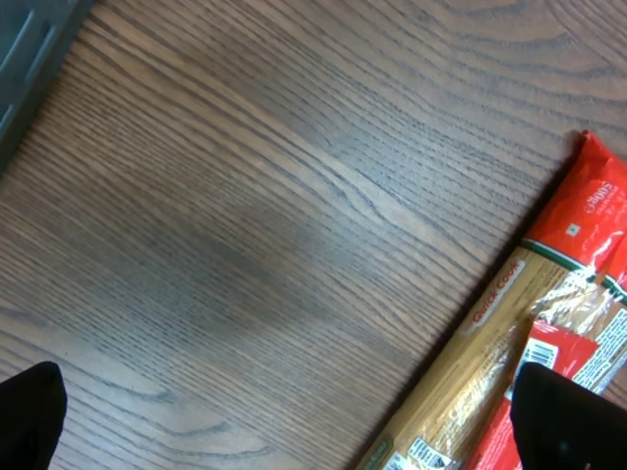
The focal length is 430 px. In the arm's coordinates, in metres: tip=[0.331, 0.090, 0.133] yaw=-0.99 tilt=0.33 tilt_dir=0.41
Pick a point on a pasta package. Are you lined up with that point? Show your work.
Pasta package: pixel (601, 261)
Spot straight below the gripper: (266, 262)
Offset right in the image ~ 0.166 m
Offset up in the image ~ 0.007 m
Image right, in the arm's axes = (cos(yaw), sin(yaw)) = (cos(-0.99), sin(-0.99)) = (0.549, -0.836)
Image up, in the arm's axes = (-sin(yaw), cos(yaw)) = (0.836, 0.549)
Move = offset right * image right + offset up * image up = 0.166 * (0.549, -0.836) + 0.007 * (0.836, 0.549) = (0.097, -0.135) m
New position = tip + move = (0.331, 0.090) + (0.097, -0.135) = (0.428, -0.045) m
Distance to move = sqrt(0.097**2 + (-0.135)**2) = 0.166 m
Lined up (within 0.02 m)? 0.166 >= 0.02, so no
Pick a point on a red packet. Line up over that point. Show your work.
Red packet: pixel (558, 347)
Spot straight below the gripper: (266, 262)
Offset right in the image ~ 0.143 m
Offset up in the image ~ -0.035 m
Image right, in the arm's axes = (cos(yaw), sin(yaw)) = (cos(-0.99), sin(-0.99)) = (0.549, -0.836)
Image up, in the arm's axes = (-sin(yaw), cos(yaw)) = (0.836, 0.549)
Move = offset right * image right + offset up * image up = 0.143 * (0.549, -0.836) + (-0.035) * (0.836, 0.549) = (0.049, -0.139) m
New position = tip + move = (0.331, 0.090) + (0.049, -0.139) = (0.380, -0.049) m
Distance to move = sqrt(0.049**2 + (-0.139)**2) = 0.147 m
Already lined up (within 0.02 m)? 0.147 >= 0.02, so no
